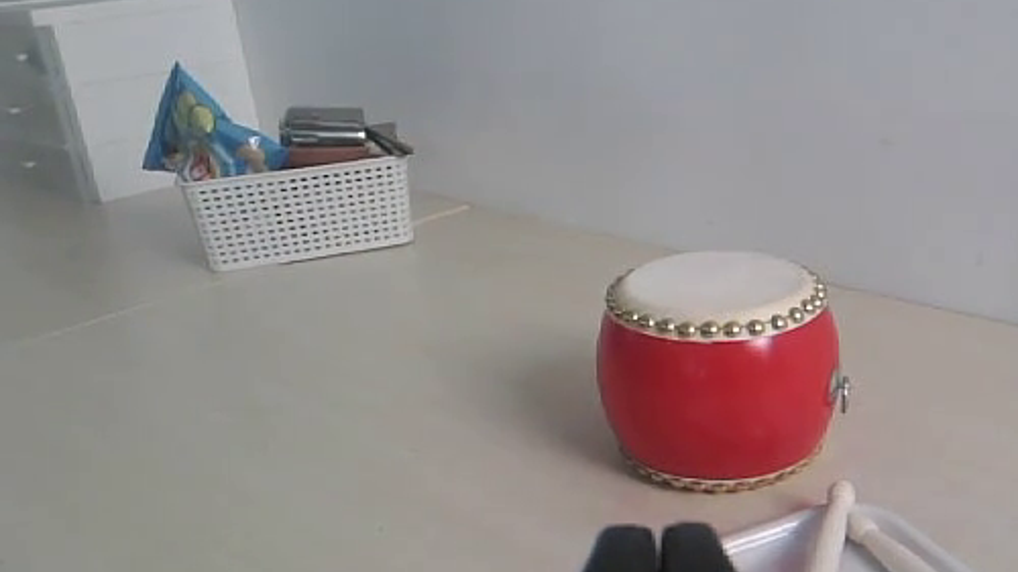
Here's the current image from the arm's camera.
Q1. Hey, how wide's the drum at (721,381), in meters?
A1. 0.131 meters

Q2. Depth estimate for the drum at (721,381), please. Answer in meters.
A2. 0.517 meters

